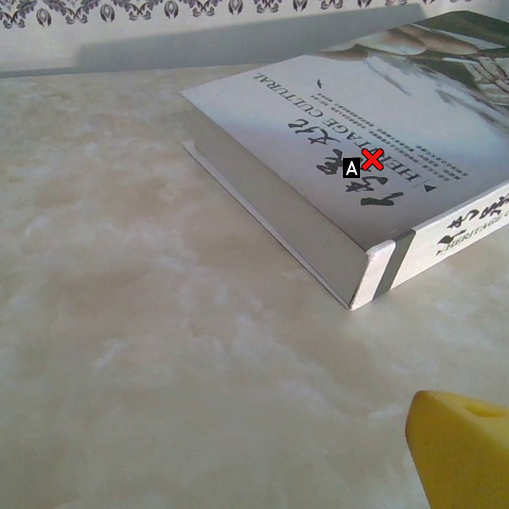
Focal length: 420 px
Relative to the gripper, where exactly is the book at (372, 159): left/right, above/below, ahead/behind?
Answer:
3.5 inches right / 1.0 inches up / 5.7 inches forward
